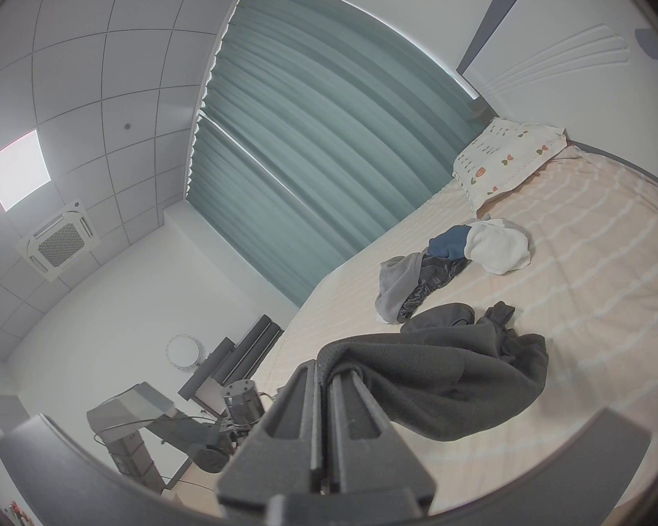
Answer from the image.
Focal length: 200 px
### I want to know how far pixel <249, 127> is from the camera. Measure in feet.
5.7 feet

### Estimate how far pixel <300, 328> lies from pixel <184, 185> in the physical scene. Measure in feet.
10.0 feet

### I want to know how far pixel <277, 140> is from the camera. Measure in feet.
5.7 feet

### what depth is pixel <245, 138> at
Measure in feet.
6.1 feet

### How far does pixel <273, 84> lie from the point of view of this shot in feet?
4.6 feet

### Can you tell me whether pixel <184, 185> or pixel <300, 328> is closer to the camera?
Pixel <300, 328>

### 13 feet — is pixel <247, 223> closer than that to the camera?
Yep

